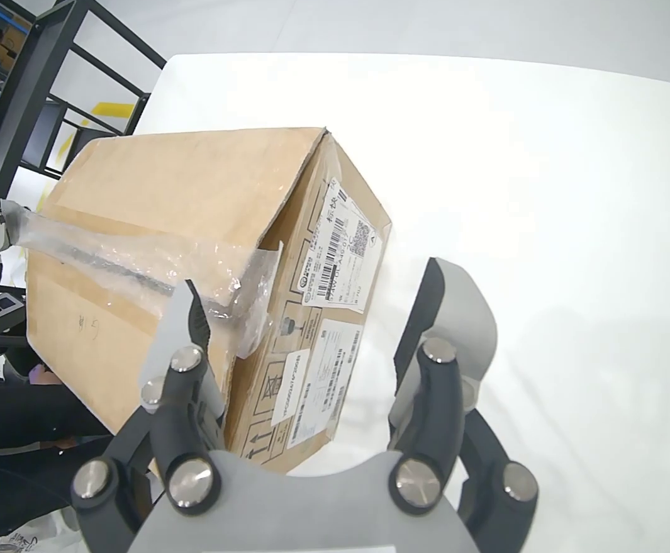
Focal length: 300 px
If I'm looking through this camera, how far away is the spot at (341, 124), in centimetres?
35.5
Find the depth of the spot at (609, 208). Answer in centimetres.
24.1
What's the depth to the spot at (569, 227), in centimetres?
25.1
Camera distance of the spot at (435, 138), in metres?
0.307
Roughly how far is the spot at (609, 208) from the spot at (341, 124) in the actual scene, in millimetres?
272
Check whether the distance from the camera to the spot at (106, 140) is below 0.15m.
No
